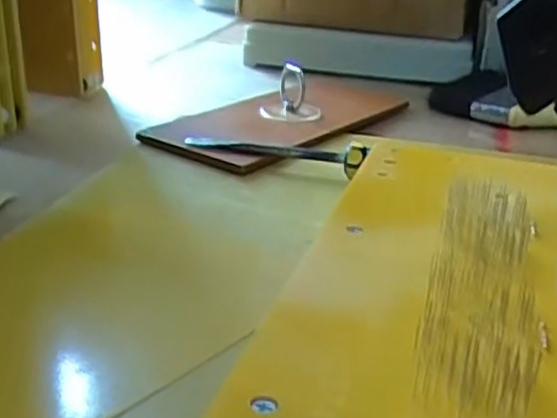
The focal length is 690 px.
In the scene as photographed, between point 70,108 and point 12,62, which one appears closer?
point 12,62

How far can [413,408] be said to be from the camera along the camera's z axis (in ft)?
0.451

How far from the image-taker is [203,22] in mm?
852

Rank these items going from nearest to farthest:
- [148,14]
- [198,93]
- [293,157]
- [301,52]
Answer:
[293,157] → [301,52] → [198,93] → [148,14]

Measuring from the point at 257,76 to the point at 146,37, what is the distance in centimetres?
38.5

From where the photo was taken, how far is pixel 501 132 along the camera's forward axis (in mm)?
477

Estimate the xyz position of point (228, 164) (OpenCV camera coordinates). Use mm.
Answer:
(-27, -24, 369)

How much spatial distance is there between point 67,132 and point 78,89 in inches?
3.45

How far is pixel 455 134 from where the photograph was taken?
487 mm

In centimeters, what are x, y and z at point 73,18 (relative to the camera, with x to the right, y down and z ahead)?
(-14.5, -13.4, 49.2)

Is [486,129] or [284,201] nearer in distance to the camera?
[284,201]

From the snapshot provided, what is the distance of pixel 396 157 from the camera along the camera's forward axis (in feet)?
0.968

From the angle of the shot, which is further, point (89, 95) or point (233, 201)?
point (89, 95)

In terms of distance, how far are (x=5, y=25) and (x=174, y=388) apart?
0.917 feet

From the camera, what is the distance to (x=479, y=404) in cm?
14.0

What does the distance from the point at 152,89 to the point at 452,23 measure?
0.306m

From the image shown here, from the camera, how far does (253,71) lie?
603 millimetres

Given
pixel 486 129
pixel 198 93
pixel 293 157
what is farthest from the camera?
pixel 198 93

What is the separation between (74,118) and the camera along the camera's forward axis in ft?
1.528

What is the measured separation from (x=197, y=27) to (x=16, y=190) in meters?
0.571

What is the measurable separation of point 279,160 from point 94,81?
20.7 centimetres

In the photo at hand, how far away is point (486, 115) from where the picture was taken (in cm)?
48.3

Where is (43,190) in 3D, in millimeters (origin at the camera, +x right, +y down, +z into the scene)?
(-118, -9, 348)
